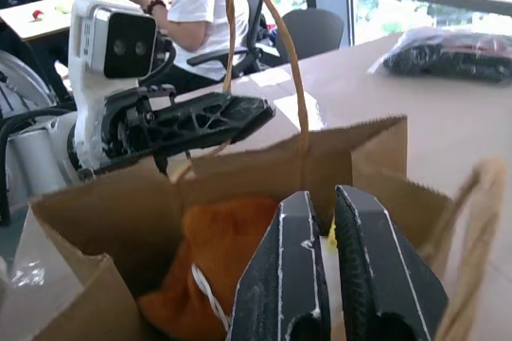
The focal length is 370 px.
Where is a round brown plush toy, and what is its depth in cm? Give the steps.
Location: (224, 233)
Opposite edges: (173, 338), (229, 200)
Span in the image = sqrt((229 - 173)^2 + (338 - 200)^2) = 149 px
Real span: about 8.9 cm
Depth = focal length * real span / span in the image = 370 * 8.9 / 149 = 22.1 cm
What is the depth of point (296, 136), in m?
0.230
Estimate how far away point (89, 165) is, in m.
0.243
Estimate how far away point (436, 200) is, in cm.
18.2
